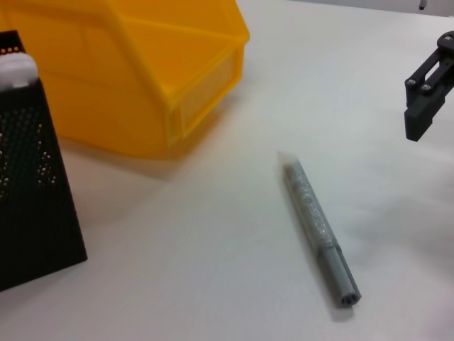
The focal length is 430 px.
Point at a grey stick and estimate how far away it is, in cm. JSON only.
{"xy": [319, 232], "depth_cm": 25.0}
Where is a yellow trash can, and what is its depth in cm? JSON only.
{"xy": [135, 71], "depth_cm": 26.6}
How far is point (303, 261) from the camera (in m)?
0.25
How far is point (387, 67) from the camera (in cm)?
47.2
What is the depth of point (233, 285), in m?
0.23
